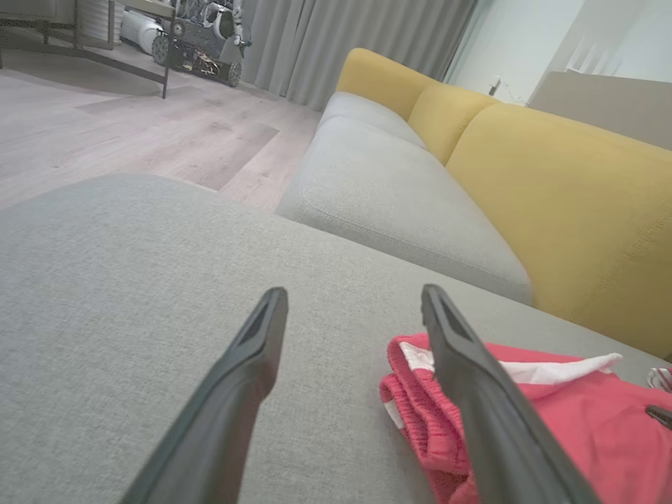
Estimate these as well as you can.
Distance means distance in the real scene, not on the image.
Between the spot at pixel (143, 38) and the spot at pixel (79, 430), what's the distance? ~3.496 meters
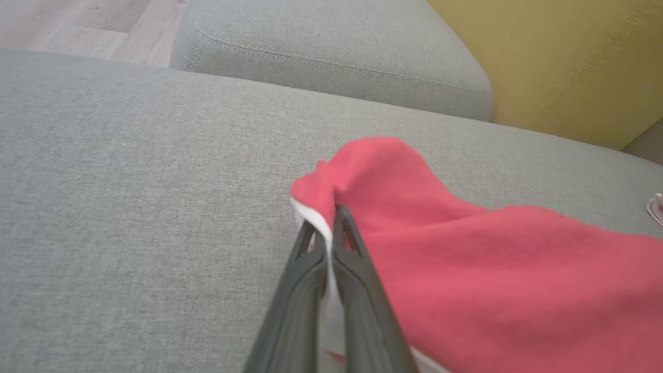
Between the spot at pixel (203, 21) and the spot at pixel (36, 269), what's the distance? ~0.393 meters
